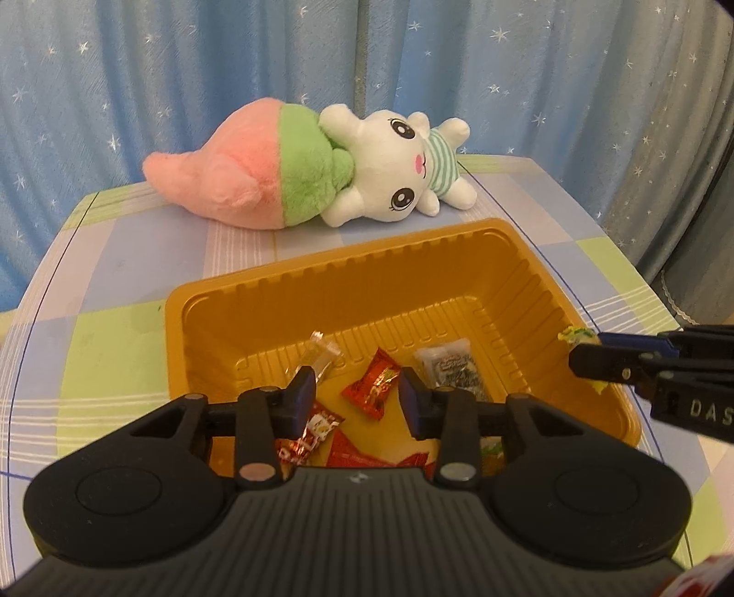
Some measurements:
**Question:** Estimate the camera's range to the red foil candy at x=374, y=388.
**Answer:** 230 millimeters.

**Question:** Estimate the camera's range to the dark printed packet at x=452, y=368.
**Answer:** 234 millimeters.

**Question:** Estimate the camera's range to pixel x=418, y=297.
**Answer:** 283 millimeters.

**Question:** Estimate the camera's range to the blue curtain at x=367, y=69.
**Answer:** 443 millimeters.

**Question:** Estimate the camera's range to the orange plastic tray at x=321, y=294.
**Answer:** 246 millimeters.

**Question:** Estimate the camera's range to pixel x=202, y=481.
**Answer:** 53 millimeters.

